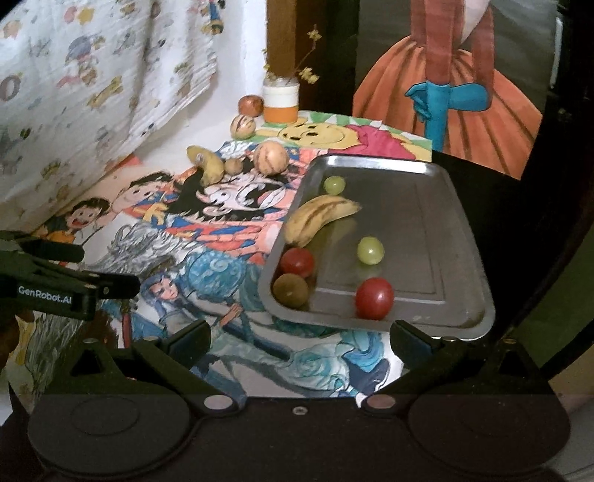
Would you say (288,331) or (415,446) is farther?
(288,331)

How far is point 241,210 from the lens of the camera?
332 millimetres

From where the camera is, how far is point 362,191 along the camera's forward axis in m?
0.35

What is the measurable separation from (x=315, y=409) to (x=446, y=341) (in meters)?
0.06

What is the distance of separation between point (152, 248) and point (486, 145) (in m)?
0.89

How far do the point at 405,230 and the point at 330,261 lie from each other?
9.7cm

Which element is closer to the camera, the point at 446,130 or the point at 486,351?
the point at 486,351

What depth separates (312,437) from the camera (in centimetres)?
4.5

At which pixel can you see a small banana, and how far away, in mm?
(319,218), 268 mm

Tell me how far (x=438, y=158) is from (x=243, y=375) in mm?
853

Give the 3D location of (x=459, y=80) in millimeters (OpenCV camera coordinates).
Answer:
(453, -501, 576)

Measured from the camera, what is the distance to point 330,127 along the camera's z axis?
56.3 centimetres

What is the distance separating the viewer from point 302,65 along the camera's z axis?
0.60m

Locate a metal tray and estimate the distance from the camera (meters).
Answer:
(427, 223), 0.300 meters

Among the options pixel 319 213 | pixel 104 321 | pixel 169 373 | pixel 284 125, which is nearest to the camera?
pixel 169 373

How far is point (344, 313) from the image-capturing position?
221mm

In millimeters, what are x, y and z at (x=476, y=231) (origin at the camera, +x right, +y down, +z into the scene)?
(642, -91, 860)

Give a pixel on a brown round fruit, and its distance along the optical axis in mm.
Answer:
(290, 290), 216 mm

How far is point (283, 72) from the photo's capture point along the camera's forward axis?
581 millimetres

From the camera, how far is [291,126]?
1.889 feet
